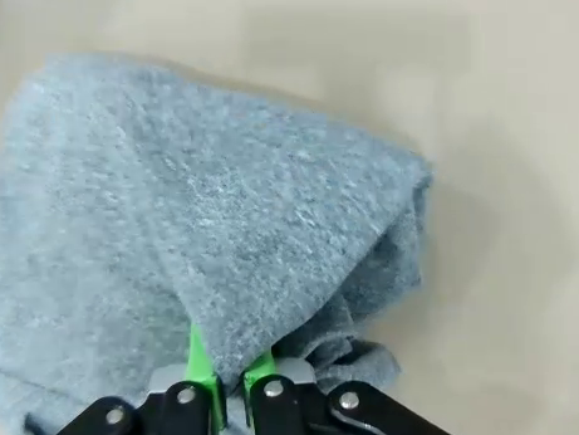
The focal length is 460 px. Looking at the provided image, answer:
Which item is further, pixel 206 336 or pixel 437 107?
pixel 437 107

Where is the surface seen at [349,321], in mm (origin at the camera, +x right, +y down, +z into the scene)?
(18, 31, 135)

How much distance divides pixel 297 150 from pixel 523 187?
8.6 centimetres

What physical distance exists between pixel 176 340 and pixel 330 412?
7.0 cm

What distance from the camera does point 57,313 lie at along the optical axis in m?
0.149

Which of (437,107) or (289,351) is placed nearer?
(289,351)

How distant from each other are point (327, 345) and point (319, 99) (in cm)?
8.3

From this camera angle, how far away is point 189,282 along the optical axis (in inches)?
4.97

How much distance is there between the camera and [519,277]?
15.8 centimetres

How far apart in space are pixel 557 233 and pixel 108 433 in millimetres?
161

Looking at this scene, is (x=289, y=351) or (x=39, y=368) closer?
(x=289, y=351)

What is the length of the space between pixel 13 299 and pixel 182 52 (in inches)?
4.37

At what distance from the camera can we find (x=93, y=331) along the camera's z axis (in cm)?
14.9

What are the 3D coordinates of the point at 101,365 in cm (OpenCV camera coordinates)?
(-6.9, 5.3, 15.2)

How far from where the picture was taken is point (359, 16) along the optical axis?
14.8cm

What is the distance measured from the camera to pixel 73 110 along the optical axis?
0.132 meters

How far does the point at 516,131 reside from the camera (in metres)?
0.148

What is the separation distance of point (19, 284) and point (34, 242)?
0.019 meters

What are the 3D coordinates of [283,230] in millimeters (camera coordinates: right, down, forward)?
(-2, 4, 127)

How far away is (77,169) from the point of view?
13.5cm

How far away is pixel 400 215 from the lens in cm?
13.2
